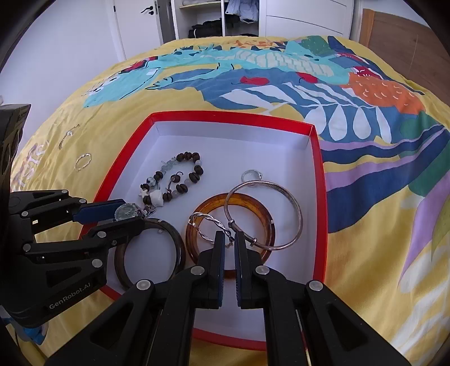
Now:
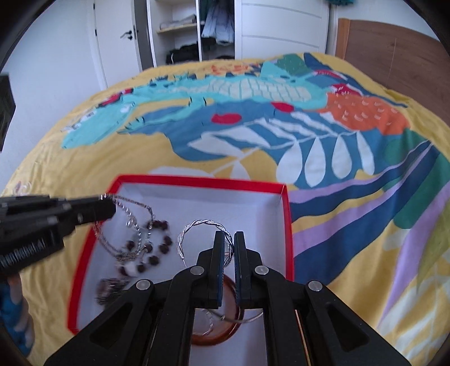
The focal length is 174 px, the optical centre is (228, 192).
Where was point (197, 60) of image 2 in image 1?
[220, 35]
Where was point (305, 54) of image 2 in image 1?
[329, 37]
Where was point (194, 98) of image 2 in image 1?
[222, 63]
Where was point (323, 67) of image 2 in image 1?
[346, 50]
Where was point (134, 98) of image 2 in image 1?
[160, 63]
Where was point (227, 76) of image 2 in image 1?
[252, 49]
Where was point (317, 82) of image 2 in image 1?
[340, 63]
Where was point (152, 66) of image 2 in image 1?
[174, 39]
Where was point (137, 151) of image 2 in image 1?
[167, 101]
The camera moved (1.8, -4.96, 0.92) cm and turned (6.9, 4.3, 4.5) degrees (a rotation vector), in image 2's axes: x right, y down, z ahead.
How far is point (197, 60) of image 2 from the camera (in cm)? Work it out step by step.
In image 1: (220, 35)
Lens distortion: too large to triangulate
Depth ~ 113.4 cm
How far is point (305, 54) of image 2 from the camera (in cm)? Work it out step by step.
In image 1: (329, 37)
Lens distortion: too large to triangulate
Depth ~ 58.8 cm
